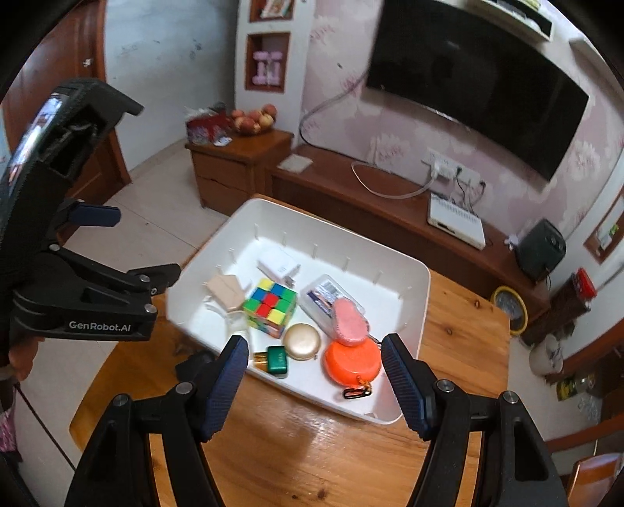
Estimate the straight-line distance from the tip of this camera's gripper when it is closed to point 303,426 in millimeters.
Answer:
208

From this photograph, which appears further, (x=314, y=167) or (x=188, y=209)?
(x=188, y=209)

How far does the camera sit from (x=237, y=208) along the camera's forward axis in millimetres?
1271

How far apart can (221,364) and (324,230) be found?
308 mm

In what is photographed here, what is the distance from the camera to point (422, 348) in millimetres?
350

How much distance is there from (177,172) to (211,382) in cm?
210.9

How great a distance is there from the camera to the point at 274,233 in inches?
16.31

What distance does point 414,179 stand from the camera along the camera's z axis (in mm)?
1190

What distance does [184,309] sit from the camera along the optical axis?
0.295m

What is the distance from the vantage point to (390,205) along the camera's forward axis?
1.030 m

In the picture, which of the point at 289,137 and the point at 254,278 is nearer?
the point at 254,278

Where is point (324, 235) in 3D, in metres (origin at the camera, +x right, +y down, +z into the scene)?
(0.014, -0.063, 0.376)

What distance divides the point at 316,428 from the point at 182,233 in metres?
1.347

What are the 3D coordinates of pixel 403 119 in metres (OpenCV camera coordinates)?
(0.438, -0.789, 0.968)

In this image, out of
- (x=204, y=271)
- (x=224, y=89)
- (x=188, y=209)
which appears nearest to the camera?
(x=204, y=271)

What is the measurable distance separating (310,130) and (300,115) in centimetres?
12.8

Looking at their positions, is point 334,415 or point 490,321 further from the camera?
point 490,321

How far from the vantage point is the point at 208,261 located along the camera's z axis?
318 millimetres

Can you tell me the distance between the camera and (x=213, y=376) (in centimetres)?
7.5

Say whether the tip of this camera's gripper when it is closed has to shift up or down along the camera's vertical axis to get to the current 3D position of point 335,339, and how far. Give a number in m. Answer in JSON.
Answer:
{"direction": "down", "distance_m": 0.046}

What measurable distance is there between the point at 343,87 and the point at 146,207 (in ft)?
4.876

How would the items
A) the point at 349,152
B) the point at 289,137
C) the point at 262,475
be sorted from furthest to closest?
the point at 349,152, the point at 289,137, the point at 262,475

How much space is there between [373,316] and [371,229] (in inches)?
32.13

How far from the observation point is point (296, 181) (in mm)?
1086

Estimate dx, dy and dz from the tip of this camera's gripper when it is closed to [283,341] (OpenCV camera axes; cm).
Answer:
(-4.5, 5.2, 18.7)

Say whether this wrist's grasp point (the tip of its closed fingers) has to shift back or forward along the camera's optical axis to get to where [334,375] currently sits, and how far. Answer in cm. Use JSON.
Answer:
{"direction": "forward", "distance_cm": 14.8}

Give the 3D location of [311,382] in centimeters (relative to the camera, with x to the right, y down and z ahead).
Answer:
(-0.6, 14.2, 29.9)
